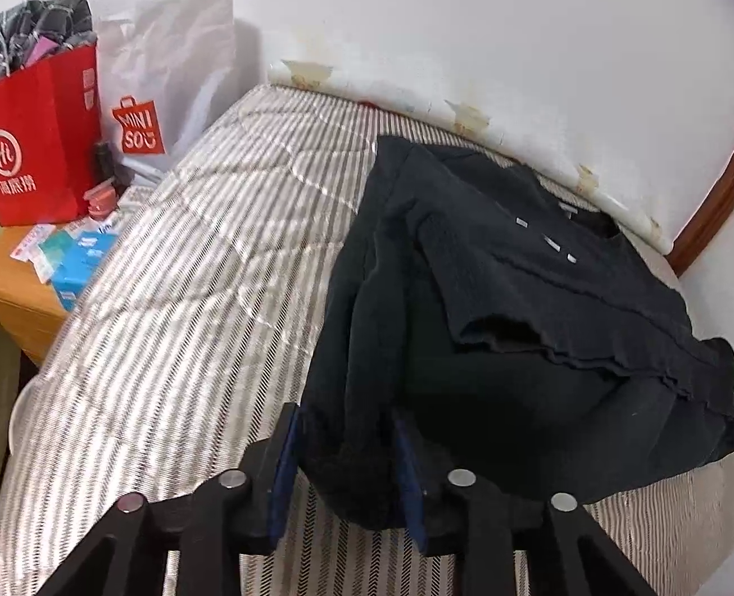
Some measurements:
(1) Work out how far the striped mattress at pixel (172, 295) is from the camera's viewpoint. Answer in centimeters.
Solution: 18.2 cm
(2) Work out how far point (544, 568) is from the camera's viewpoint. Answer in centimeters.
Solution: 5.1 cm
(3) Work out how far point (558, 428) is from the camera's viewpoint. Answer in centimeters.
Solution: 17.0 cm
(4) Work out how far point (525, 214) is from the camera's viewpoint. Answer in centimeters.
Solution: 35.5 cm
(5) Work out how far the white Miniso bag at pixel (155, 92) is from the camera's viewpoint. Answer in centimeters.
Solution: 34.7 cm
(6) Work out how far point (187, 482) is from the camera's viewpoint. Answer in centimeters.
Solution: 12.3 cm
